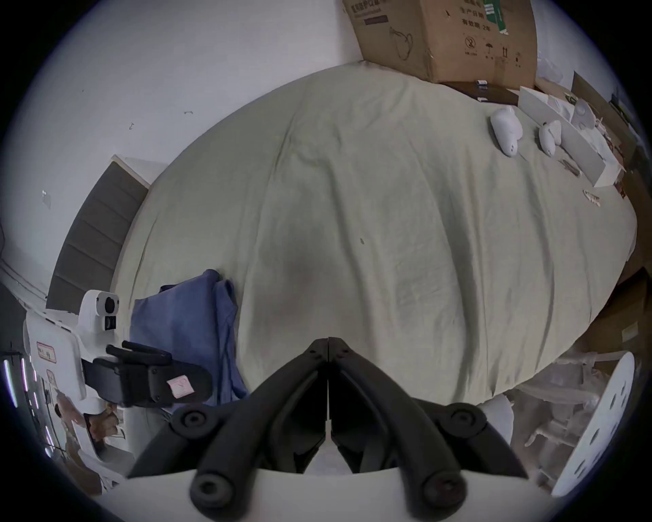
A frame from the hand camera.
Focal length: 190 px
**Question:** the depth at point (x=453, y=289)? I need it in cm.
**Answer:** 14.1 centimeters from the camera.

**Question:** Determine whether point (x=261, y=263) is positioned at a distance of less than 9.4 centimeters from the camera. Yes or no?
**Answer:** no

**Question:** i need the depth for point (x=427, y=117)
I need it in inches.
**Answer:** Depth: 9.5 inches.

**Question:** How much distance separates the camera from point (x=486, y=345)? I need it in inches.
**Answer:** Around 4.4 inches.

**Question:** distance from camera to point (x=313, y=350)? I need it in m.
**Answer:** Roughly 0.091 meters from the viewpoint.

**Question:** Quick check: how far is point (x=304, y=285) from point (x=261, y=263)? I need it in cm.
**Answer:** About 6.5 centimeters.

